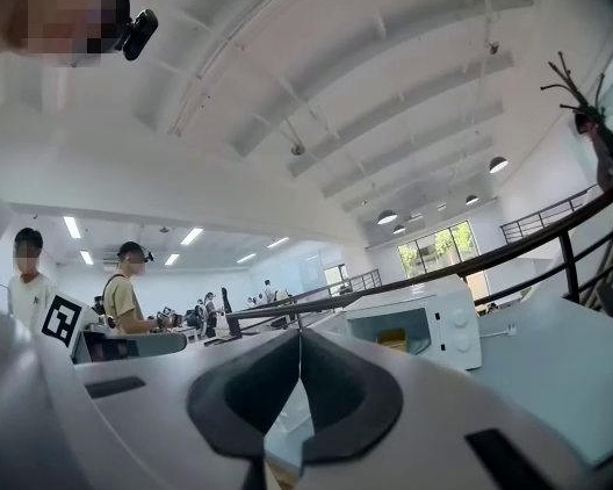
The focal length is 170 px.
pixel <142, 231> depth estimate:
3.040 m.
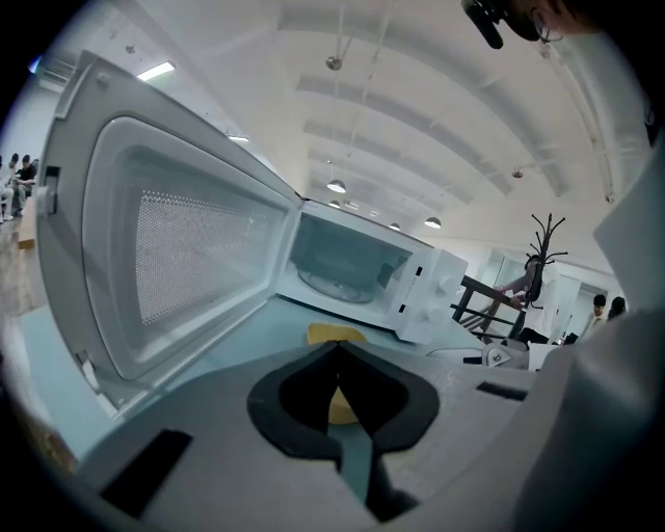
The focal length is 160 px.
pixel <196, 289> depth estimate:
0.144 m.
